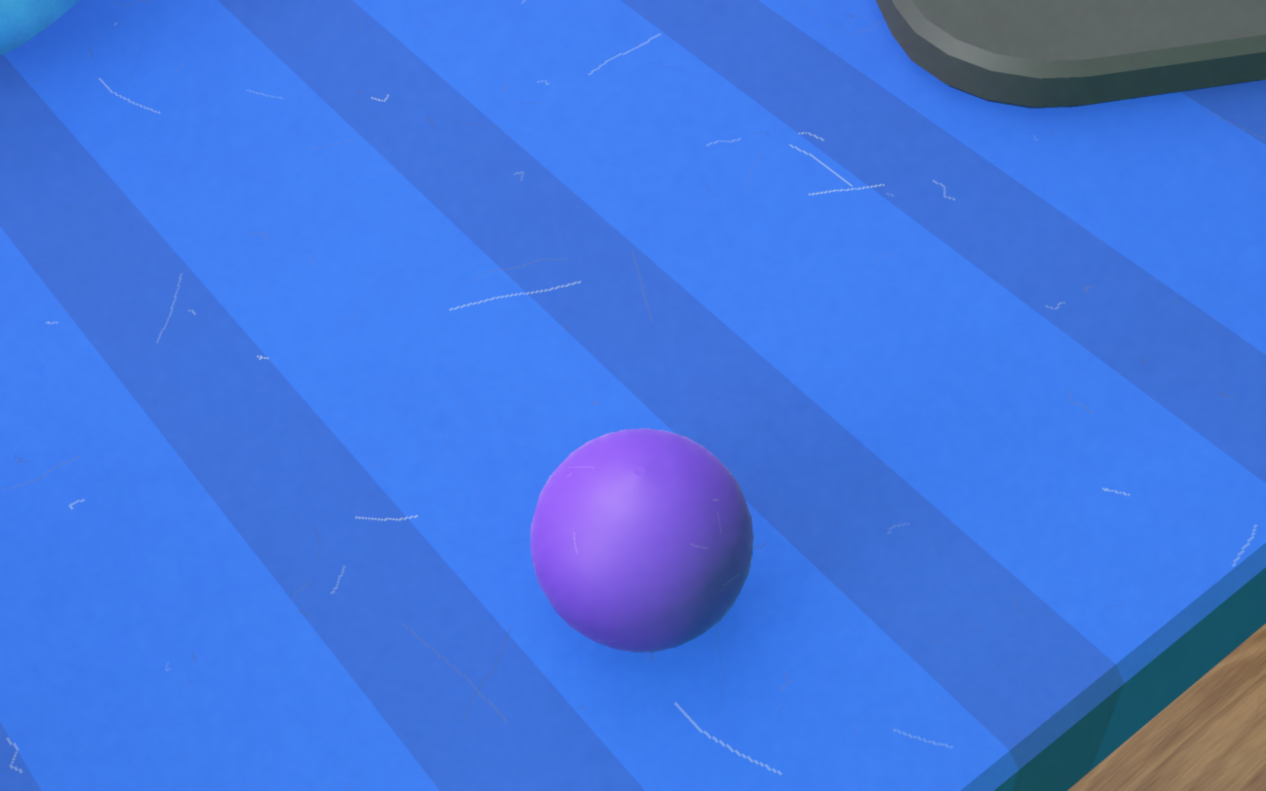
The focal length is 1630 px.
Prompt: I'd like to know the distance between the surface at x=1071, y=58 and the ball at pixel x=642, y=540.
Response: The surface at x=1071, y=58 and the ball at pixel x=642, y=540 sit about 13.0 centimeters from each other.

Prompt: I'd like to know the distance between the surface at x=614, y=707 and the surface at x=676, y=631.
Response: The surface at x=614, y=707 and the surface at x=676, y=631 sit about 1.6 centimeters from each other.

Prompt: I'd like to know the distance between the surface at x=1069, y=41 and the surface at x=571, y=442.
Response: The surface at x=1069, y=41 and the surface at x=571, y=442 sit about 11.3 centimeters from each other.

Prompt: I'd like to know the distance between the surface at x=619, y=479 and the surface at x=1111, y=558.
Response: The surface at x=619, y=479 and the surface at x=1111, y=558 sit about 7.1 centimeters from each other.

Prompt: How far is the ball at pixel x=642, y=540 from where the picture was taken?
Response: In this image, the depth of the ball at pixel x=642, y=540 is roughly 19.1 centimeters.

Prompt: Which is at a greater distance from the camera, the surface at x=619, y=479 or the surface at x=1069, y=41?
Response: In terms of distance to the camera, between the surface at x=619, y=479 and the surface at x=1069, y=41 the larger belongs to the surface at x=1069, y=41.

Prompt: What's the distance from my viewpoint to the surface at x=1111, y=558?
Response: Along the camera's viewing axis, the surface at x=1111, y=558 is 21.8 centimeters out.

